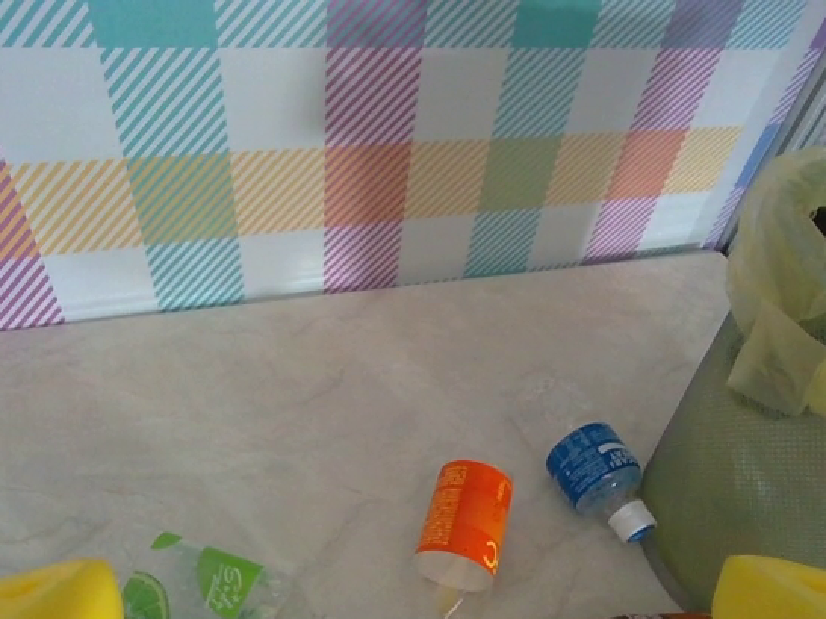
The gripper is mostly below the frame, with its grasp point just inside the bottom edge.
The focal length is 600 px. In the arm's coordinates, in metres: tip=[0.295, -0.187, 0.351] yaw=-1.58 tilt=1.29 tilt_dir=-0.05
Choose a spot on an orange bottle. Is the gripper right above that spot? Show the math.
Orange bottle: pixel (462, 536)
Going straight down, the gripper lands: below the picture
Gap right in the picture ≈ 0.070 m
Gap up in the picture ≈ 0.175 m
Picture right, in the arm's axes = (cos(yaw), sin(yaw)) = (cos(-1.58), sin(-1.58)) = (-0.009, -1.000)
Picture up, in the arm's axes = (-sin(yaw), cos(yaw)) = (1.000, -0.009)
Move = gap right * picture right + gap up * picture up = 0.070 * (-0.009, -1.000) + 0.175 * (1.000, -0.009) = (0.174, -0.072) m
Goal = tip + move = (0.295, -0.187) + (0.174, -0.072) = (0.469, -0.259) m
Distance to move = sqrt(0.174^2 + (-0.072)^2) = 0.188 m
Lined up (within 0.02 m)? 0.188 >= 0.02, so no
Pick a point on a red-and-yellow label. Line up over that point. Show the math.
Red-and-yellow label: pixel (469, 507)
Going straight down, the gripper lands: below the picture
Gap right in the picture ≈ 0.077 m
Gap up in the picture ≈ 0.197 m
Picture right, in the arm's axes = (cos(yaw), sin(yaw)) = (cos(-1.58), sin(-1.58)) = (-0.009, -1.000)
Picture up, in the arm's axes = (-sin(yaw), cos(yaw)) = (1.000, -0.009)
Move = gap right * picture right + gap up * picture up = 0.077 * (-0.009, -1.000) + 0.197 * (1.000, -0.009) = (0.196, -0.079) m
Goal = tip + move = (0.295, -0.187) + (0.196, -0.079) = (0.491, -0.266) m
Distance to move = sqrt(0.196^2 + (-0.079)^2) = 0.211 m
Lined up before the move (within 0.02 m)? 0.211 >= 0.02, so no
